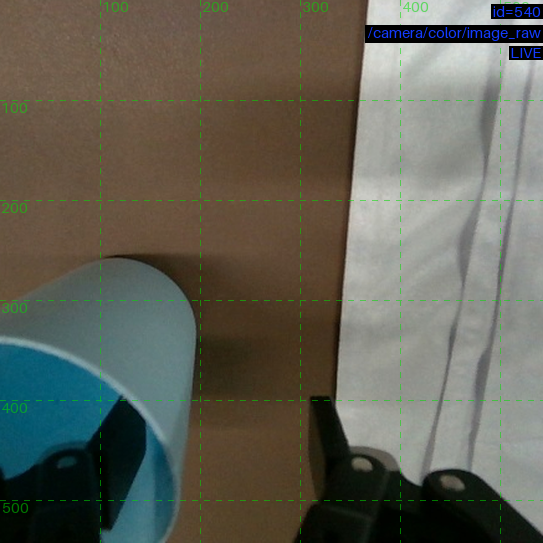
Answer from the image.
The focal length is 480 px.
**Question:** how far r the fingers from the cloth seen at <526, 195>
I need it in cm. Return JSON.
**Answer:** {"value_cm": 13.2}

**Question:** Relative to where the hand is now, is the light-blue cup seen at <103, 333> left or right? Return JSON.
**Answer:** {"value": "left"}

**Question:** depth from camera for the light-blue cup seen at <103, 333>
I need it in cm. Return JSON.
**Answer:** {"value_cm": 11.9}

